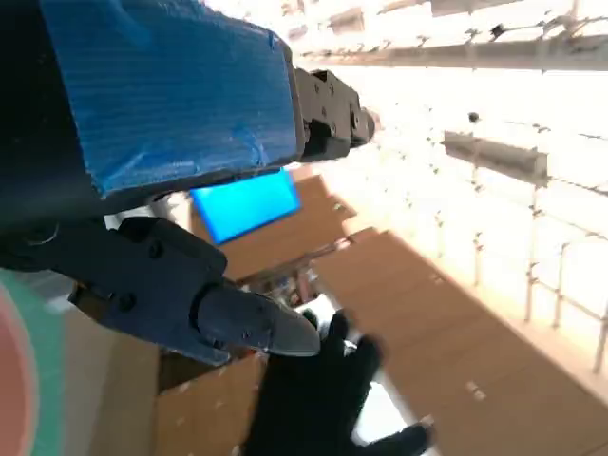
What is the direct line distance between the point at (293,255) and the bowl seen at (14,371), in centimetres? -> 326.2
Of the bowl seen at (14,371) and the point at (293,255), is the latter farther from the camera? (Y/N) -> Y
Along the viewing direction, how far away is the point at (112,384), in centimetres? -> 204.8
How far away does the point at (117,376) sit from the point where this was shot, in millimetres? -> 2129
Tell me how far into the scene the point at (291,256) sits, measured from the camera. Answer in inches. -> 138.7
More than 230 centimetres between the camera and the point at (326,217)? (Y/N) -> Y
